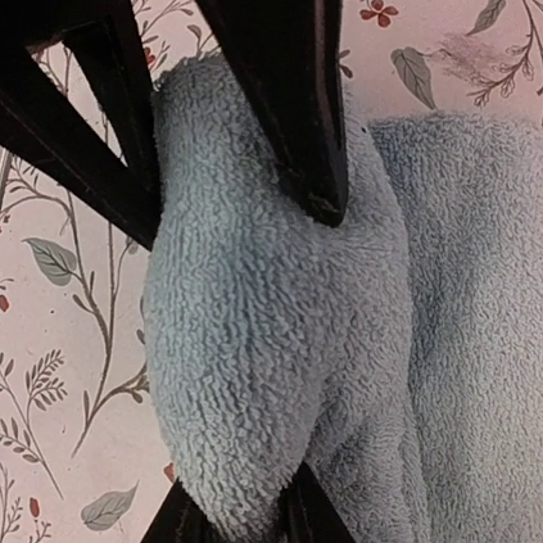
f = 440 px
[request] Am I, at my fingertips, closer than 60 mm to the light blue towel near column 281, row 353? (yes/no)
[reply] yes
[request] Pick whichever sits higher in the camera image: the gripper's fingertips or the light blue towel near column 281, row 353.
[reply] the light blue towel near column 281, row 353
